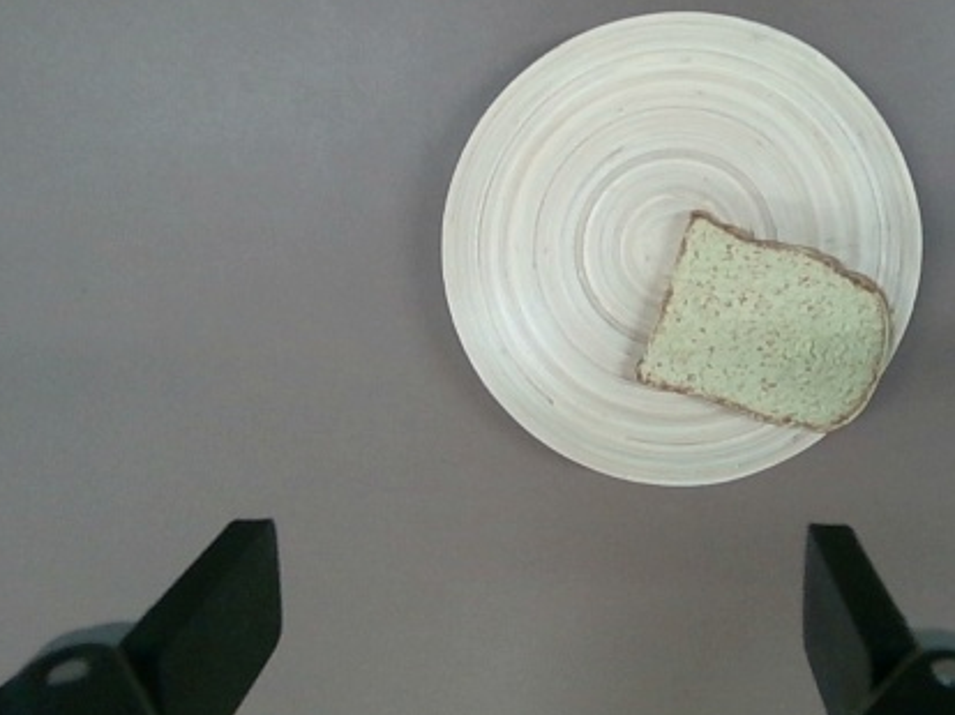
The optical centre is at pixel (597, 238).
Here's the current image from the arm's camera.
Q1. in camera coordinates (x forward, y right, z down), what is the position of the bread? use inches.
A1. (22.4, 4.5, 2.4)

